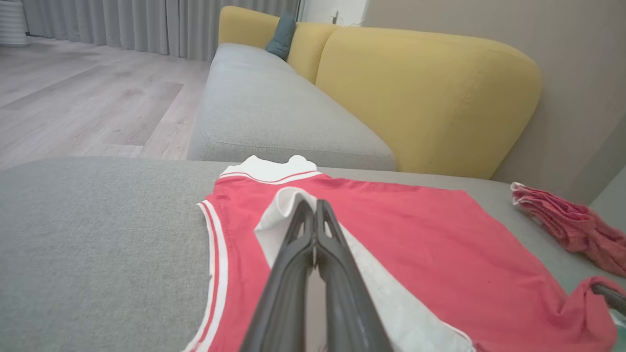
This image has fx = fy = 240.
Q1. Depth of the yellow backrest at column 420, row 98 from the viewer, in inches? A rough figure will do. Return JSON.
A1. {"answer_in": 28}

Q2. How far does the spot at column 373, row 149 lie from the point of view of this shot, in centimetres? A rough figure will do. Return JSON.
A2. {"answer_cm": 68}

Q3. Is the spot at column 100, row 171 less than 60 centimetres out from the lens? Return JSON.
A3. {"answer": true}

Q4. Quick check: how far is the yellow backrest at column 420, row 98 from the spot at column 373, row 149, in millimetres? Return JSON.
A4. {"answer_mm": 214}

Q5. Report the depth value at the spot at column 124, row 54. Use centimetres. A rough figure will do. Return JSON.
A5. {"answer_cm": 258}

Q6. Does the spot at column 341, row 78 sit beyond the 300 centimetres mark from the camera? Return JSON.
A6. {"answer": false}

